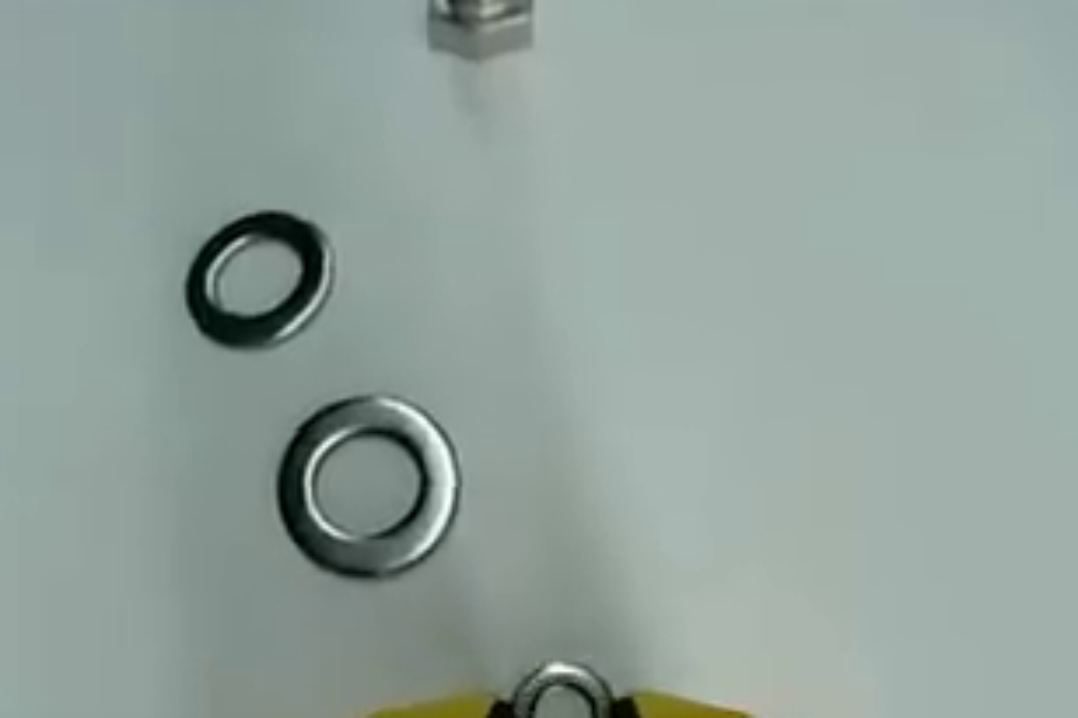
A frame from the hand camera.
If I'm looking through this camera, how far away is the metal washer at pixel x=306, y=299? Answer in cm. Approximately 16.2 cm
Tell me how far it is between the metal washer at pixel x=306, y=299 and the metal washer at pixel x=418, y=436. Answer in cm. Approximately 4.2 cm
